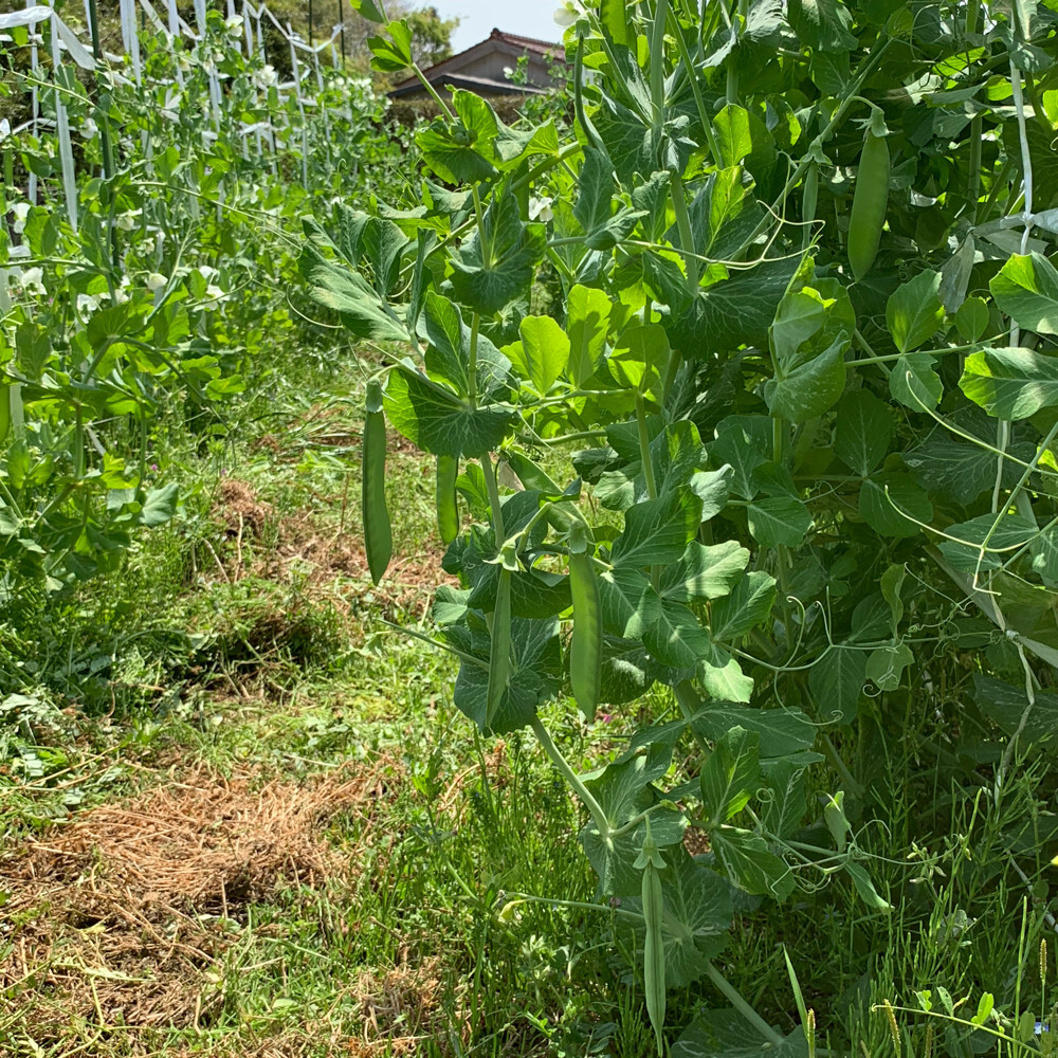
Could you tell me how long the green pea at [375, 486] is in the real world?
Answer:
approximately 8.2 cm
Give your best guess for how wide the green leaf at [620, 810] is.
Answer:
approximately 4.8 cm
The plant stem at [571, 778] width?
Answer:
approximately 0.5 cm
